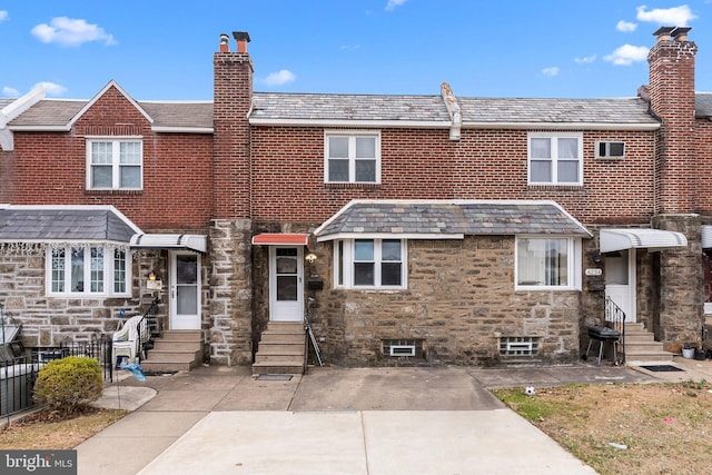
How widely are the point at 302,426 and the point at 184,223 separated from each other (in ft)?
23.5

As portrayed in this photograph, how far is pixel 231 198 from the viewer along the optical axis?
1131 centimetres

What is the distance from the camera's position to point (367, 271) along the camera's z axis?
1090 cm

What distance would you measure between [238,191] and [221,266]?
2.05m

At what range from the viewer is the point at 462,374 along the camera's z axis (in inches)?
391

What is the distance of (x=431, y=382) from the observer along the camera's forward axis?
9.27 m

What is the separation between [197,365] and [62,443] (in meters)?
4.83

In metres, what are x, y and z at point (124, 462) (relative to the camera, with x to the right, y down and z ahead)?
(-3.06, 2.96, 5.54)

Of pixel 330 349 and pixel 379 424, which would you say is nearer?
pixel 379 424

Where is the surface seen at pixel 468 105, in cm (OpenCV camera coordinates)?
(348, -409, 1295)

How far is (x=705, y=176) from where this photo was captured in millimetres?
12094

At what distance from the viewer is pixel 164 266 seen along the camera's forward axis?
11.5 metres

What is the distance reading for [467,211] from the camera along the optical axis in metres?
11.4

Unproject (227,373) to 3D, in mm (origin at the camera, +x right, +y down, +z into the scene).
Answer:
(-3169, 3347, 10352)

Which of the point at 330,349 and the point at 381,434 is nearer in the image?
the point at 381,434

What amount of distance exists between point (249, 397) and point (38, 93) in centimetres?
1181

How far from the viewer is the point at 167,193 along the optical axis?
11.7 metres

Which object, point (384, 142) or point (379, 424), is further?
point (384, 142)

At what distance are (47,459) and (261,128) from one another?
28.5ft

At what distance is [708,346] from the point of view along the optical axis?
11688 millimetres

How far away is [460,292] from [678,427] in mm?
5056
